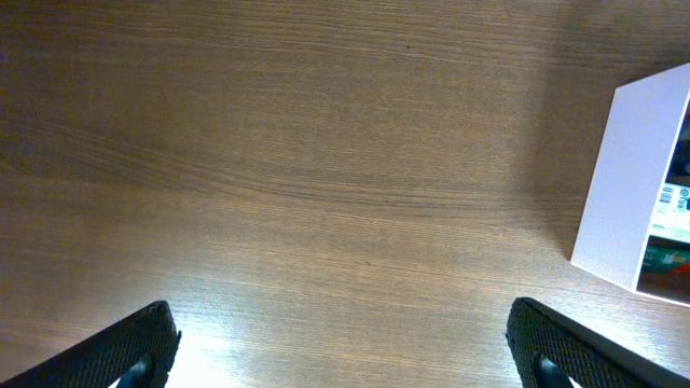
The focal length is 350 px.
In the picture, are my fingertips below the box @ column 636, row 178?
Yes.
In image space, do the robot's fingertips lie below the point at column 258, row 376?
No.
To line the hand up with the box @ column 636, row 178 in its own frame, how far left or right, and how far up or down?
The gripper should go 252mm right and 47mm down.
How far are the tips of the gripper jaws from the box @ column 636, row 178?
Distance is 330mm.
